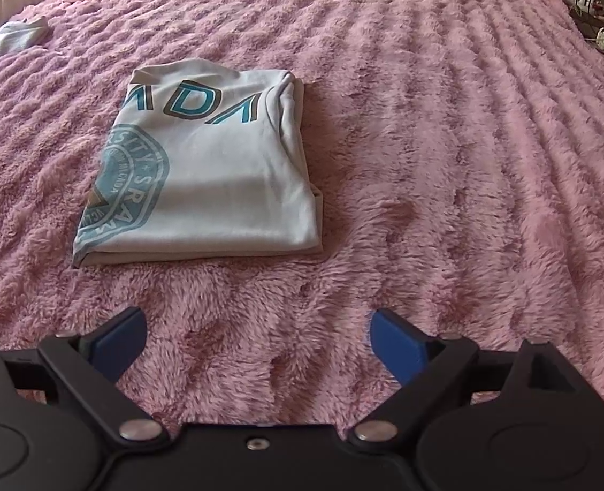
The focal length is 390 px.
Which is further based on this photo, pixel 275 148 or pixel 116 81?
pixel 116 81

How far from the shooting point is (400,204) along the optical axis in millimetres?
369

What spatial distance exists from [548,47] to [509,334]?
821 millimetres

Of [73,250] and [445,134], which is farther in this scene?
[445,134]

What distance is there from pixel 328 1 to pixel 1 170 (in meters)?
0.764

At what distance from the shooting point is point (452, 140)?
0.446 meters

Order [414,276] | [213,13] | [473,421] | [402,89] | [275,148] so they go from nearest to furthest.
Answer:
[473,421], [414,276], [275,148], [402,89], [213,13]

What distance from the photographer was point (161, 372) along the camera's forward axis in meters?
0.283

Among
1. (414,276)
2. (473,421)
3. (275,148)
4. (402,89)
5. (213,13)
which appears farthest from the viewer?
(213,13)

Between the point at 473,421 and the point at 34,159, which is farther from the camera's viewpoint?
the point at 34,159

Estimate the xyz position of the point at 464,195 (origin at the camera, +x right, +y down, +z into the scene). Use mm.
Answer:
(167, -49, 380)

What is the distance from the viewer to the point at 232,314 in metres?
0.311

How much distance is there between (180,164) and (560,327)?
16.08 inches

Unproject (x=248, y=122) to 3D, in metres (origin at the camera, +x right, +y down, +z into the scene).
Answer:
(-0.062, -0.144, 0.447)

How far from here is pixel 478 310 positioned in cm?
29.7

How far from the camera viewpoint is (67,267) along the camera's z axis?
0.341 meters

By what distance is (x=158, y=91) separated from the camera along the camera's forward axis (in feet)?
1.588

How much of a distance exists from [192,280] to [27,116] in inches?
18.66

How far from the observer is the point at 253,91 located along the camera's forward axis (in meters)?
0.492

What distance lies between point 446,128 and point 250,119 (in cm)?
24.8

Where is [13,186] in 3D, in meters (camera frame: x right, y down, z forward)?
(-0.380, -0.074, 0.418)

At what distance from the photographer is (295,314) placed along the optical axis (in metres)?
0.309

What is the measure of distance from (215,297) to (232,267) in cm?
3.4
